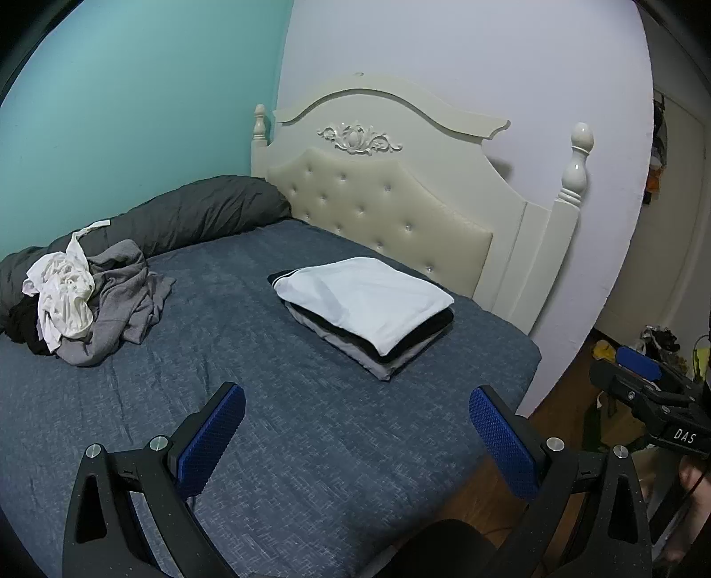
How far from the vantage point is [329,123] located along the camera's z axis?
84.8 centimetres

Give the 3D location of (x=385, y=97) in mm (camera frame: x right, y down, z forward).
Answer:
(93, -628, 667)

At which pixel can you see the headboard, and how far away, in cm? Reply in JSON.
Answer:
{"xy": [391, 209], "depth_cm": 82.1}

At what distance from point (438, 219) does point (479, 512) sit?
0.994 m

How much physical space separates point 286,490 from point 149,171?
1361mm

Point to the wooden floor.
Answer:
[565,391]

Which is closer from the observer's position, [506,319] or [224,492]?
[224,492]

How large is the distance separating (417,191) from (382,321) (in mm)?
457

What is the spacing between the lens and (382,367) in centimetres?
49.7

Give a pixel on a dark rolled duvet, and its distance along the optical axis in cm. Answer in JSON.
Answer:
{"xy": [191, 218], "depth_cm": 87.5}

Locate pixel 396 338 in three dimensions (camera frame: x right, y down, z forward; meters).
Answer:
(0.071, 0.064, 0.465)

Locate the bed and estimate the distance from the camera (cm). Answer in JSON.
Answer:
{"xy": [276, 427], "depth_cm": 40.8}

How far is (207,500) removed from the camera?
0.275 meters

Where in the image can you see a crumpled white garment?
[62, 294]

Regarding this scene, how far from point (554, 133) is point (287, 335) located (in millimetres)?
860

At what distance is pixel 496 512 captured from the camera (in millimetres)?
659

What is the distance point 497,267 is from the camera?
2.202 feet

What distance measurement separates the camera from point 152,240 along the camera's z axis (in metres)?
0.809

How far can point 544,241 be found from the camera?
54.3 centimetres

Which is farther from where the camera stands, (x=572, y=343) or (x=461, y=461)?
(x=572, y=343)

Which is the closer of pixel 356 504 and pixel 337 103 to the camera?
pixel 356 504

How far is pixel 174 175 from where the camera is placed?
1019 mm
